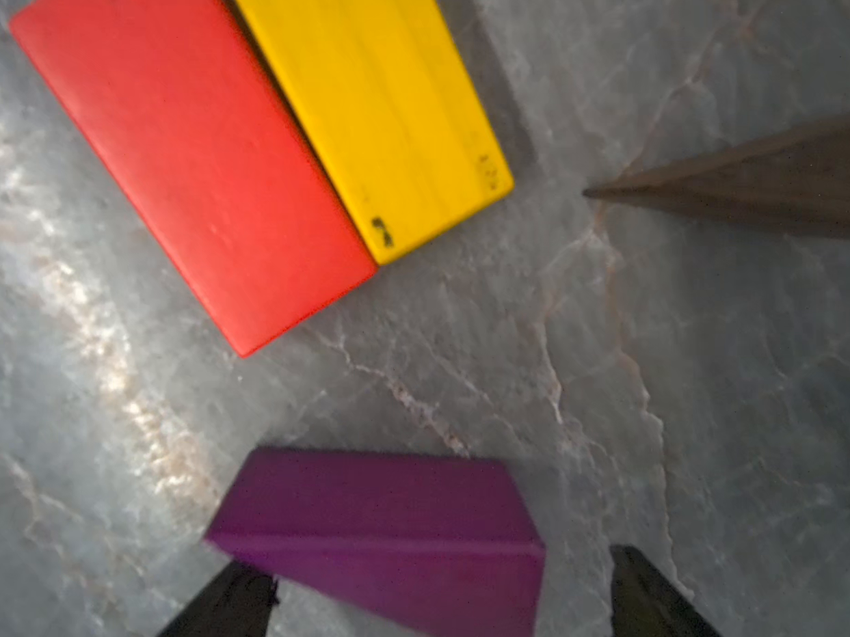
<question>What's the horizontal offset of the purple wedge at column 400, row 543 from the tool tip in this view? (in cm) Use a full sentence.</question>
<answer>To line the gripper up with the purple wedge at column 400, row 543, it needs to move 0.6 cm left.</answer>
<question>In the wrist camera's image, what's the vertical gap between the purple wedge at column 400, row 543 and the gripper's pointing direction? (in cm) Use a full sentence.</question>
<answer>Seen from the wrist camera, the purple wedge at column 400, row 543 sits off the gripper axis vertically, at 1.8 cm up.</answer>
<question>Estimate the distance between the camera and the purple wedge at column 400, row 543. (in cm) Use a full sentence.</question>
<answer>Measured from the camera, the purple wedge at column 400, row 543 is 8.1 cm away.</answer>
